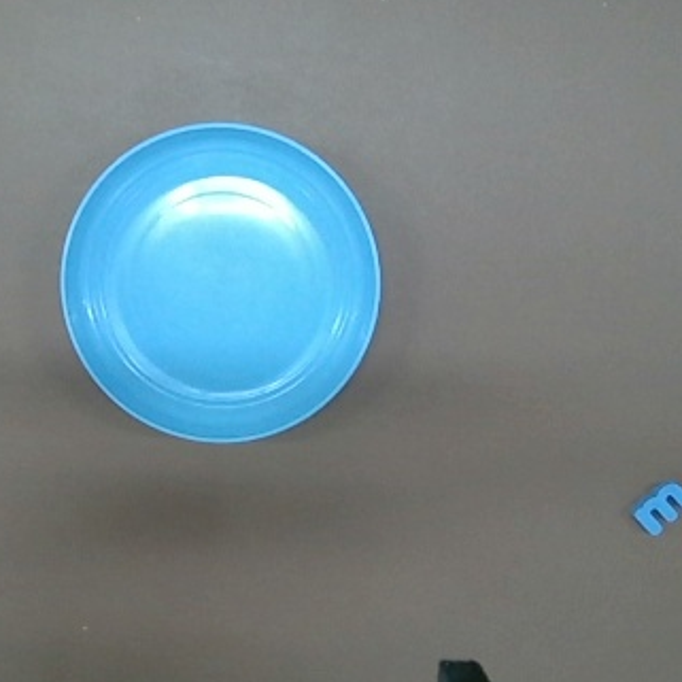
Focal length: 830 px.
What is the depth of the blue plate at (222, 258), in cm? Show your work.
Actual size ≈ 19.6 cm
Edge pixels: (62, 282), (379, 282)
Size in the image = 379 − 62 = 317 px
Depth = focal length × actual size ÷ size in the image = 830 × 19.6 ÷ 317 = 51.3 cm
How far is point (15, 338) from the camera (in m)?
0.538
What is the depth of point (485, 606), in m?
0.575
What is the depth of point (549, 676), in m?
0.586
